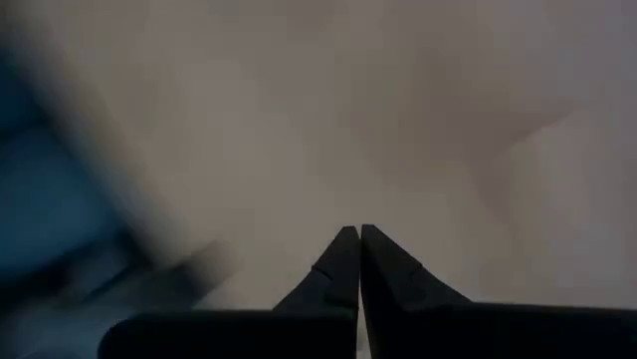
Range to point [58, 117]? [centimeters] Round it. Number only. 19
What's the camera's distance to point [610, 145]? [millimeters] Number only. 134
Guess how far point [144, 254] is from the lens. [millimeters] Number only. 210
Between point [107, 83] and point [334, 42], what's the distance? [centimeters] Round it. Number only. 13
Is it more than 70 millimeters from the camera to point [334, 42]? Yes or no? yes
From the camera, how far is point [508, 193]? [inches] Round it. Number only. 6
